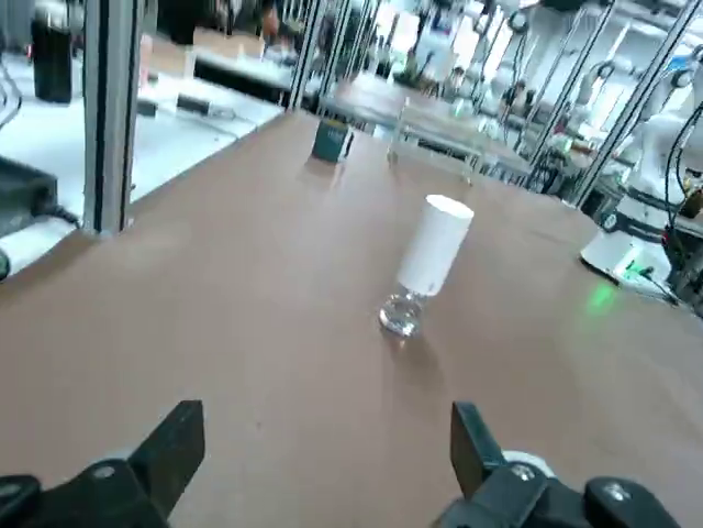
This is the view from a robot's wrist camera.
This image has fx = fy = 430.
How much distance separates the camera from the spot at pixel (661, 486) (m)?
The spot at pixel (661, 486) sits about 0.47 metres away.
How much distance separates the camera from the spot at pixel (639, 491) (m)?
The spot at pixel (639, 491) sits about 0.09 metres away.
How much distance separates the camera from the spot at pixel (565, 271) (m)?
The spot at pixel (565, 271) sits about 0.99 metres away.
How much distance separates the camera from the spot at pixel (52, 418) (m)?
The spot at pixel (52, 418) sits about 0.33 metres away.
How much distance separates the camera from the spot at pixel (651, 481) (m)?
The spot at pixel (651, 481) sits about 0.47 metres away.
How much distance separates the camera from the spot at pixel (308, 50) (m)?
The spot at pixel (308, 50) sits about 1.50 metres away.
